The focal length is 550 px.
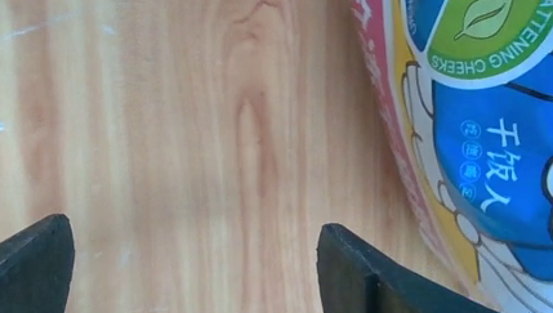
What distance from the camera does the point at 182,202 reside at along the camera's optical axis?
240 millimetres

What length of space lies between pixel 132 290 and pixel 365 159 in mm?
135

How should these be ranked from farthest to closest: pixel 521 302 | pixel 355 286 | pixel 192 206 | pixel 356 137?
pixel 356 137, pixel 192 206, pixel 521 302, pixel 355 286

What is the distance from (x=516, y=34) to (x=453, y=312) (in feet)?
0.295

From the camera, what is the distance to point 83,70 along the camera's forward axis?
8.30 inches

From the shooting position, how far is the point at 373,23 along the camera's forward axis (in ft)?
0.705

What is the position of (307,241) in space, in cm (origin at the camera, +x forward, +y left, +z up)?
(27.9, -1.5, -4.3)

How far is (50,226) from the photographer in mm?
135

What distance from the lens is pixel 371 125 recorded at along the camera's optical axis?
291 millimetres

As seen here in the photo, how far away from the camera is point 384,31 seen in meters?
0.205

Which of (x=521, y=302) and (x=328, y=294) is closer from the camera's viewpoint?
(x=328, y=294)

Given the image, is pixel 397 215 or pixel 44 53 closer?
pixel 44 53

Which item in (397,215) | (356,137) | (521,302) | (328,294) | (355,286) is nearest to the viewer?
(355,286)

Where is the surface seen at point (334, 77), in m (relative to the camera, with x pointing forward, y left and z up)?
(0.275, -0.027, 0.038)

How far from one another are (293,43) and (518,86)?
12.6 cm

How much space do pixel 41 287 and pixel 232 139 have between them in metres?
0.141

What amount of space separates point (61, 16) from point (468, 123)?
149 millimetres

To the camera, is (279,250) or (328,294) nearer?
(328,294)

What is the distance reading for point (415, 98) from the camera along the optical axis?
191 mm

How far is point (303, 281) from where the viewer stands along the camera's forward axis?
0.921 feet

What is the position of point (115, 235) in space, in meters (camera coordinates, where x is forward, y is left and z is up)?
(0.226, 0.068, -0.033)

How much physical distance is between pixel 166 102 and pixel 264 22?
0.059 m

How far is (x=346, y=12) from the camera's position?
274 millimetres
